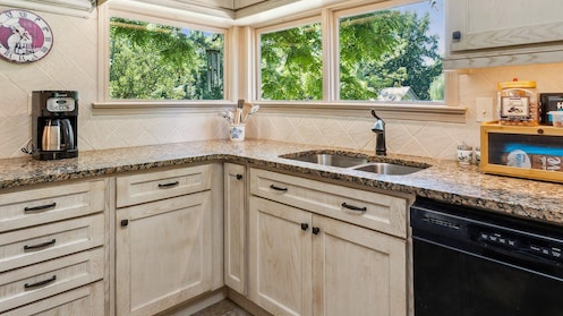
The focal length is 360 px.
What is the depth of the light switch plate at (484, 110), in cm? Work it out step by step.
Endpoints: (484, 96), (484, 121)
Real size ≈ 12.2 cm
Size in the image = 121 − 96 = 25 px
Depth = focal length × real size ÷ size in the image = 360 × 12.2 ÷ 25 = 175.7 cm
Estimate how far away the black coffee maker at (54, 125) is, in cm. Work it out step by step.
Endpoints: (54, 90), (54, 159)
Real size ≈ 36.6 cm
Size in the image = 159 − 90 = 69 px
Depth = focal length × real size ÷ size in the image = 360 × 36.6 ÷ 69 = 191.0 cm
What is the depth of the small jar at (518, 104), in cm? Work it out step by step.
Endpoints: (517, 78), (517, 124)
Real size ≈ 19.0 cm
Size in the image = 124 − 78 = 46 px
Depth = focal length × real size ÷ size in the image = 360 × 19.0 ÷ 46 = 148.7 cm
